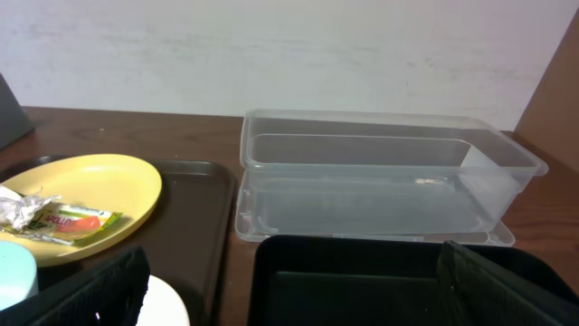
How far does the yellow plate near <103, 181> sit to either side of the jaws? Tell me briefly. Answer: Should be 24.3 cm to the left.
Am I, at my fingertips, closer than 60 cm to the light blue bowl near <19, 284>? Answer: yes
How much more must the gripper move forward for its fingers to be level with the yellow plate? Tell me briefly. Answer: Roughly 26.4 cm.
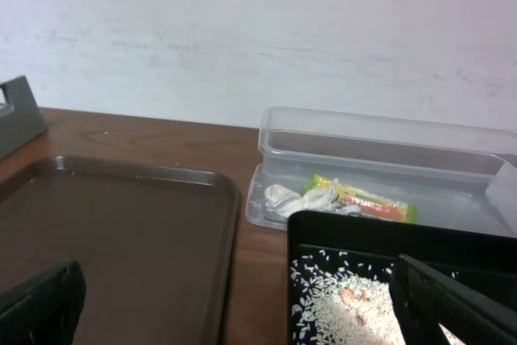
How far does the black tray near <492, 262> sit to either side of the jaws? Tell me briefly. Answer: Should be 26.6 cm to the right.
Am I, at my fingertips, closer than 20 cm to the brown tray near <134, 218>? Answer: no
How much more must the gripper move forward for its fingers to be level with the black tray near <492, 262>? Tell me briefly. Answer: Roughly 17.8 cm.
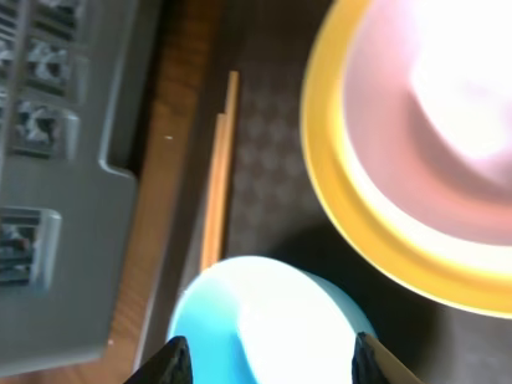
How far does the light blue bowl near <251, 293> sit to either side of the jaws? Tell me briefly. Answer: Should be 0.8 cm to the left.
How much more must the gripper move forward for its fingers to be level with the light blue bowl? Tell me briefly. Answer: Roughly 12.4 cm.
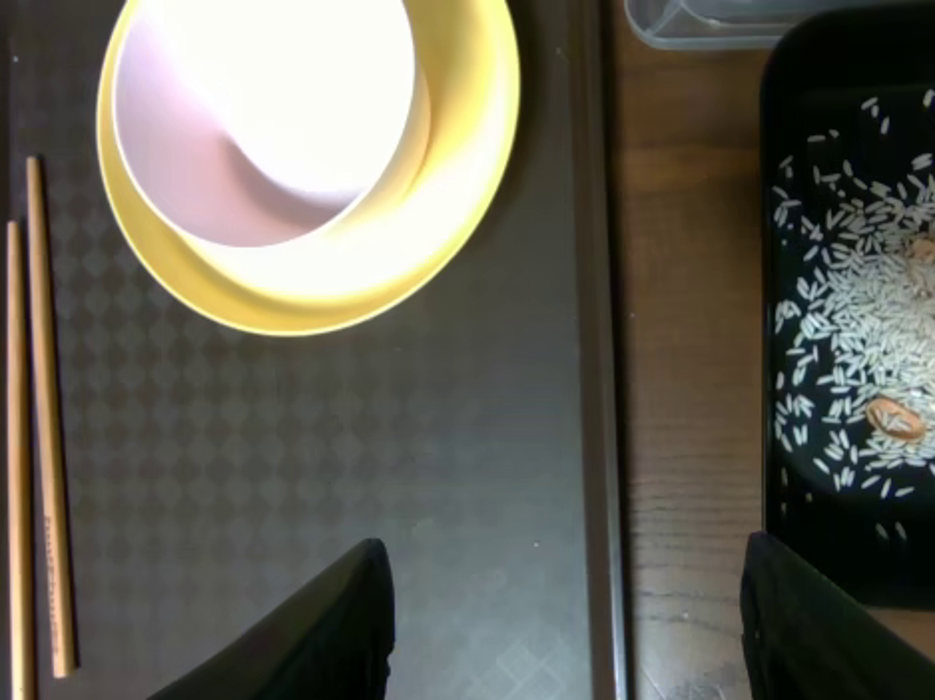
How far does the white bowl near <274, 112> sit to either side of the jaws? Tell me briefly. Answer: Should be 12.2 cm to the left.
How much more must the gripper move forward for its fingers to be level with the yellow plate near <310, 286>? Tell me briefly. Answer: Roughly 18.8 cm.
